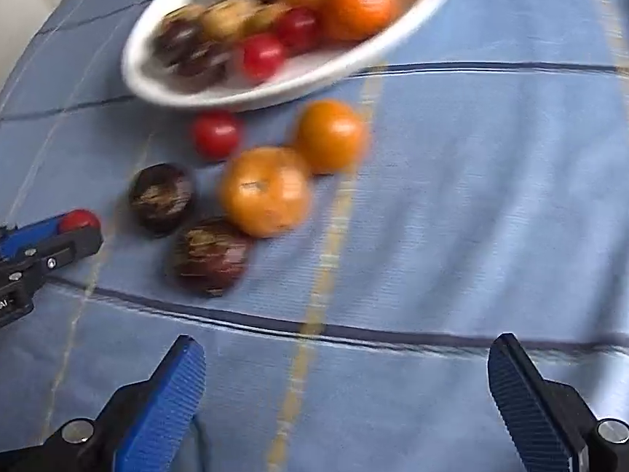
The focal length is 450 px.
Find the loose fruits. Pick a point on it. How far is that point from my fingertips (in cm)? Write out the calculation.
Where the fingertips would meet: pixel (353, 347), depth ≈ 12.9 cm
Loose fruits: pixel (266, 190), depth ≈ 20.6 cm
Ahead = object depth − fingertip depth = 20.6 − 12.9 = 7.7 cm
Right of the fingertips ≈ -3.9 cm
Down from the fingertips ≈ -5.2 cm
Distance = √(ahead² + right² + down²) = √(7.7² + (-3.9)² + (-5.2)²) = 10.1 cm
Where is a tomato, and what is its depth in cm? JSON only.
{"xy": [81, 219], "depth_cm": 23.9}
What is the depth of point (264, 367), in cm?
19.7
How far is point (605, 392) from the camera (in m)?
0.149
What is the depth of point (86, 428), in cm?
7.1
